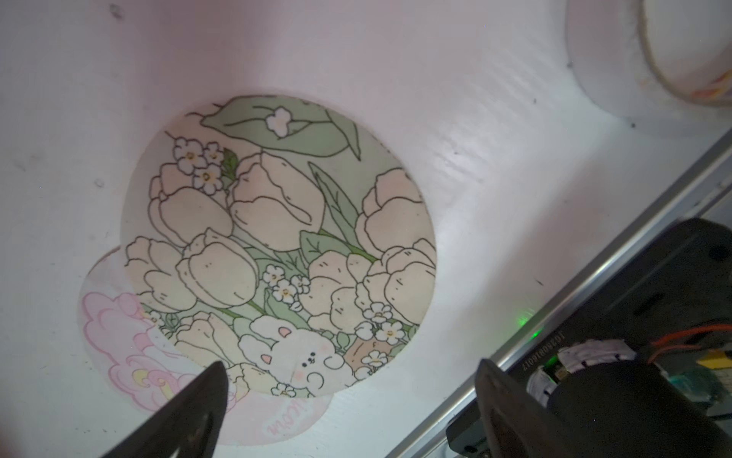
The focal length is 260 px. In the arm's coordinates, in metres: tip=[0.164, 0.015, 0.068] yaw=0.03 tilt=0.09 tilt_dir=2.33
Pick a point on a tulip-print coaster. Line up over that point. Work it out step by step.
Tulip-print coaster: pixel (277, 237)
Where the gripper would land: (365, 280)
Gap right in the image: about -0.048 m
Gap up in the image: about 0.024 m
Image right, in the arm's axes = (cos(yaw), sin(yaw)) = (cos(0.03), sin(0.03)) = (1.000, 0.030)
Image up, in the arm's axes = (-sin(yaw), cos(yaw)) = (-0.030, 1.000)
Move = gap right * image right + gap up * image up = -0.048 * (1.000, 0.030) + 0.024 * (-0.030, 1.000) = (-0.049, 0.023) m
Goal = tip + move = (0.164, 0.015) + (-0.049, 0.023) = (0.115, 0.038) m
Distance to move = sqrt((-0.049)^2 + 0.023^2) = 0.054 m
Lined up before moving (within 0.02 m)? 0.054 >= 0.02, so no
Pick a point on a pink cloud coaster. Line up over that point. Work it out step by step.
Pink cloud coaster: pixel (118, 337)
Where the gripper would land: (365, 280)
Gap right in the image: about -0.173 m
Gap up in the image: about -0.051 m
Image right, in the arm's axes = (cos(yaw), sin(yaw)) = (cos(0.03), sin(0.03)) = (1.000, 0.030)
Image up, in the arm's axes = (-sin(yaw), cos(yaw)) = (-0.030, 1.000)
Move = gap right * image right + gap up * image up = -0.173 * (1.000, 0.030) + (-0.051) * (-0.030, 1.000) = (-0.171, -0.056) m
Goal = tip + move = (0.164, 0.015) + (-0.171, -0.056) = (-0.007, -0.041) m
Distance to move = sqrt((-0.171)^2 + (-0.056)^2) = 0.180 m
Lined up before moving (within 0.02 m)? 0.180 >= 0.02, so no
